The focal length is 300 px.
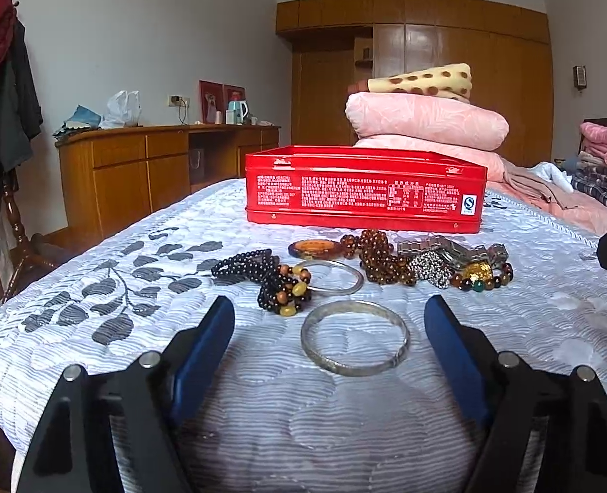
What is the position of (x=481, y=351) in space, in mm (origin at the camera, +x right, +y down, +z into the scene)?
(51, 32, 72)

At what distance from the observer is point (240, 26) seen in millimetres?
2621

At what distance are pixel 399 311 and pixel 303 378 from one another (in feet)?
0.218

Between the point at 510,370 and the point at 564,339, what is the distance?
3.32 inches

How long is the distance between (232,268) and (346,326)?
0.273 feet

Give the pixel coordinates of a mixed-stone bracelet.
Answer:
(481, 280)

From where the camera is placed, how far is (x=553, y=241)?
0.762ft

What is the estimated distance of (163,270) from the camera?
195 millimetres

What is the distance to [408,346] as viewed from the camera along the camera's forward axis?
0.121 m

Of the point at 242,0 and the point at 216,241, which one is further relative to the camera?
the point at 242,0

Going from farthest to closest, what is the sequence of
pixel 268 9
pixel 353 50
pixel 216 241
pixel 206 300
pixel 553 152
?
pixel 353 50 → pixel 268 9 → pixel 553 152 → pixel 216 241 → pixel 206 300

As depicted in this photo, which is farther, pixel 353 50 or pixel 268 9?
pixel 353 50

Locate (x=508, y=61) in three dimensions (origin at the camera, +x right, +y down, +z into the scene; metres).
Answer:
(2.365, -2.143, 2.360)

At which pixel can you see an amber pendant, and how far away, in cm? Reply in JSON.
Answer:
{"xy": [314, 248], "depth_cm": 21.5}

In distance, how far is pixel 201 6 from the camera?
6.617 ft

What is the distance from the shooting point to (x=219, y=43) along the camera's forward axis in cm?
243.1

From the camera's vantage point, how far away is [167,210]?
0.352 m

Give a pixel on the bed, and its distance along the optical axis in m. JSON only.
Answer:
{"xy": [86, 324], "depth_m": 0.123}

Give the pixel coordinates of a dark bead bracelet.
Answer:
(275, 280)

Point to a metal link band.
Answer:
(450,253)

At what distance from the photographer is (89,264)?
0.618 feet

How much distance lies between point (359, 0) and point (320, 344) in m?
4.125
